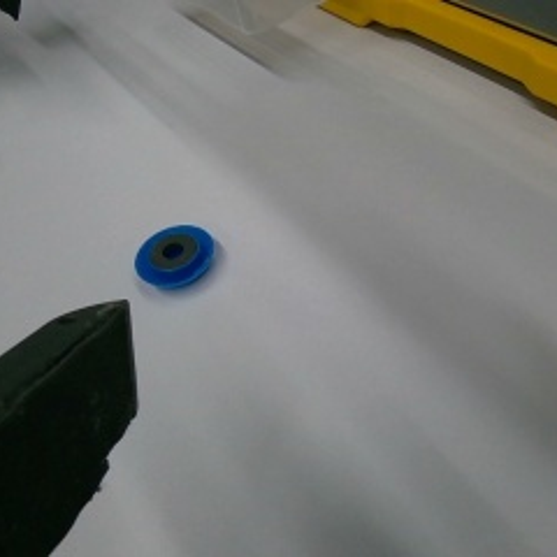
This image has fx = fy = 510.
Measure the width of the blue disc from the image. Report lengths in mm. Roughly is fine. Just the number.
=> 28
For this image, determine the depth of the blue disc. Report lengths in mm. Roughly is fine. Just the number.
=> 181
